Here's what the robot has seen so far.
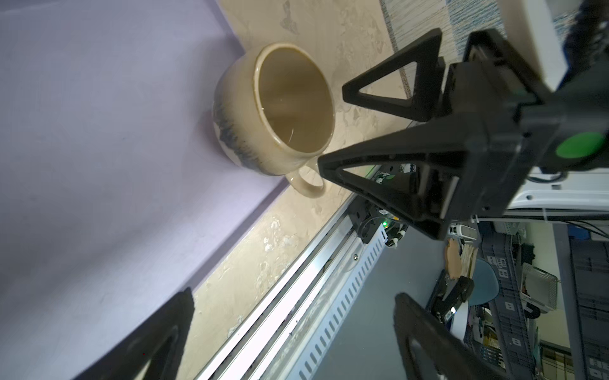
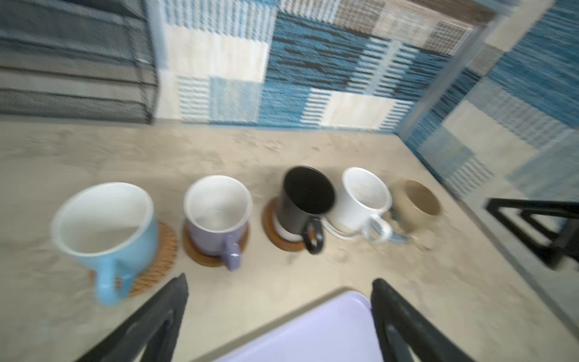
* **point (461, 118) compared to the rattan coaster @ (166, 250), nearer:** the rattan coaster @ (166, 250)
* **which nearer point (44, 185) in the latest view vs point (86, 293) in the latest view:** point (86, 293) in the latest view
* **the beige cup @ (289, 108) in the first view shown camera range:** 211 mm
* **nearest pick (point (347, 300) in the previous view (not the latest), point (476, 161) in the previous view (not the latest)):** point (476, 161) in the previous view (not the latest)
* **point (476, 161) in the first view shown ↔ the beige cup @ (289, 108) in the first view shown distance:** 160 mm
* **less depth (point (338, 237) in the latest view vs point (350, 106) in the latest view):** point (338, 237) in the latest view
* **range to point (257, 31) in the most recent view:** 434 mm
